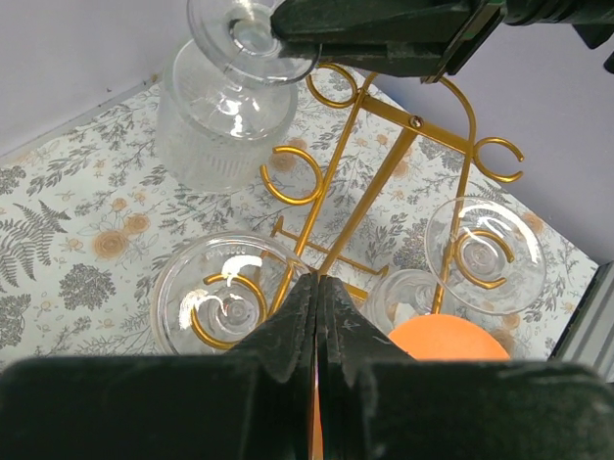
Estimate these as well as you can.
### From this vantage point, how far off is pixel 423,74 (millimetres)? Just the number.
211

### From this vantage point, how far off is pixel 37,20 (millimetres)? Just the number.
498

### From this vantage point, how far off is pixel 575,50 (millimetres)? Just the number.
521

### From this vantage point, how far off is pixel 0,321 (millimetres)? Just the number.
480

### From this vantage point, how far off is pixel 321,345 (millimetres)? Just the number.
84

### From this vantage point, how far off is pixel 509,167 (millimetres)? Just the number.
687

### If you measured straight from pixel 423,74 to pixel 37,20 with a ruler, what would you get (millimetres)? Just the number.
494

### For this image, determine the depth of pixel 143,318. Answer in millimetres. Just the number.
505

